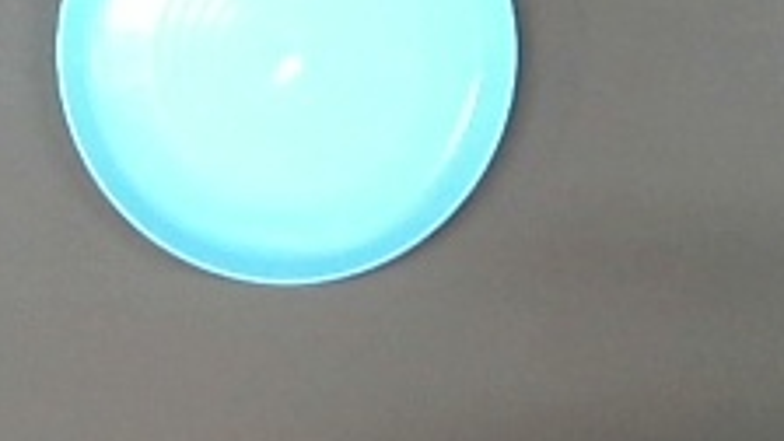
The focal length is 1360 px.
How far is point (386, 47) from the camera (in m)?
0.558
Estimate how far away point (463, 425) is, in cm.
58.8
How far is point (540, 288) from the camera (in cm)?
57.9
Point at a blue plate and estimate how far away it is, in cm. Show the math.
Position in the image: (288, 26)
Endpoints: (57, 50), (516, 50)
Size in pixels = 516 - 57 = 459 px
Real size ≈ 18.7 cm
Distance = focal length · real size / size in pixels = 1360 · 18.7 / 459 = 55.4 cm
